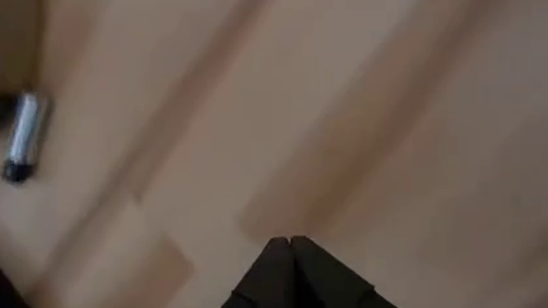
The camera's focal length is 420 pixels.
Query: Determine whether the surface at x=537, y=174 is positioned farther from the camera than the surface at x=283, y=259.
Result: Yes.
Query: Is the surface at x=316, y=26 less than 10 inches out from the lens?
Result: Yes.
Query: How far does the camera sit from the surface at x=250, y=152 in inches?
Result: 6.7
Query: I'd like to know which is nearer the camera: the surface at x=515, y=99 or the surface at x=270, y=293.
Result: surface at x=270, y=293
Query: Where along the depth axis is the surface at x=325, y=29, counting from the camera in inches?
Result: 6.2
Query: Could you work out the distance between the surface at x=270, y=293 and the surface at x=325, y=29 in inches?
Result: 4.4
